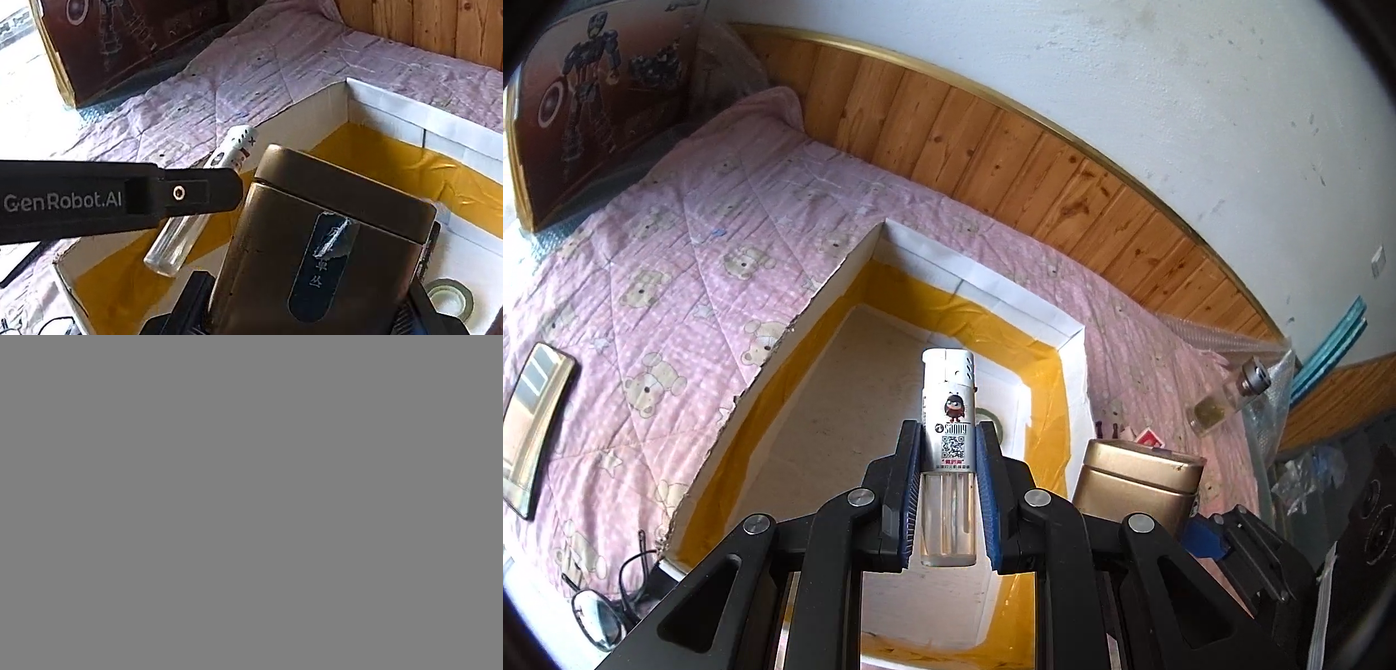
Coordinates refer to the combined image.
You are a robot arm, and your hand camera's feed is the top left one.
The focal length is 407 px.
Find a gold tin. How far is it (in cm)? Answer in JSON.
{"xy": [324, 262], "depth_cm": 9.4}
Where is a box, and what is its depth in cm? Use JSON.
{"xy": [495, 150], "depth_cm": 29.4}
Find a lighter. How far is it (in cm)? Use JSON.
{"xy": [178, 243], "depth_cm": 18.0}
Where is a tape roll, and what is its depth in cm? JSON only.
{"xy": [450, 297], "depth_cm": 31.0}
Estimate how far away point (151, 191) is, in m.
0.101
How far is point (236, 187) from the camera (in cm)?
17.6
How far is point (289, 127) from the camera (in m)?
0.351
